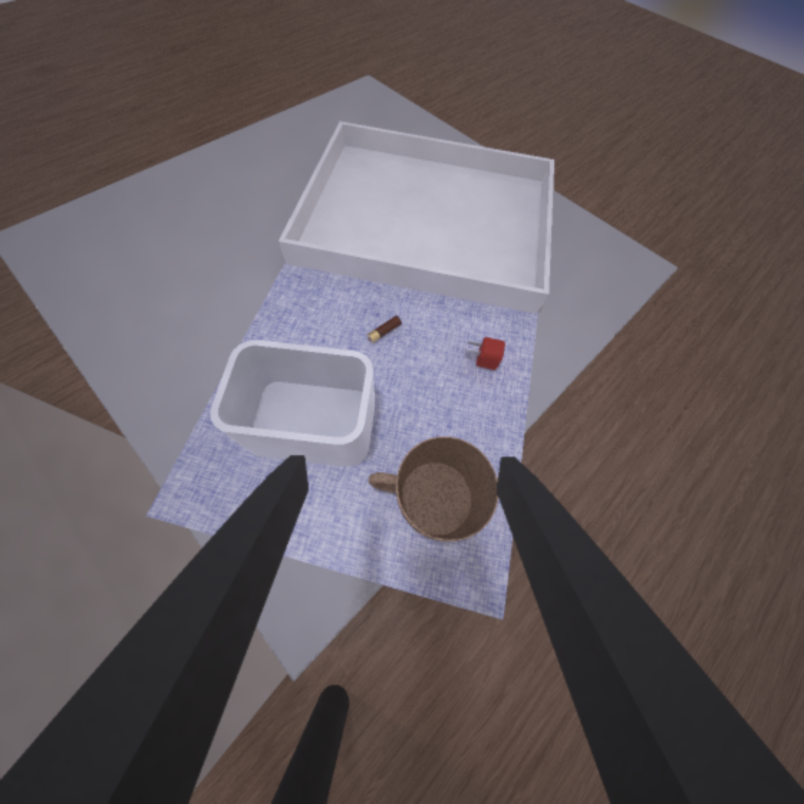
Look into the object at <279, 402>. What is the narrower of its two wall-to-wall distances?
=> 9 centimetres
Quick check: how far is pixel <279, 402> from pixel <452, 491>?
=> 23 centimetres
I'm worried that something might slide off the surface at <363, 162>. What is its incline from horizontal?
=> 0 deg
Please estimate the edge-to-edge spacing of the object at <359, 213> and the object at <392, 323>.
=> 6 centimetres
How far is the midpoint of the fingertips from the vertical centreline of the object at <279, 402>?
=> 15 centimetres
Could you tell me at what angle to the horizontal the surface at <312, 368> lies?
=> 90 deg
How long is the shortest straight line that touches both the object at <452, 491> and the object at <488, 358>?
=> 13 centimetres
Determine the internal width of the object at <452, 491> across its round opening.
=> 9 centimetres
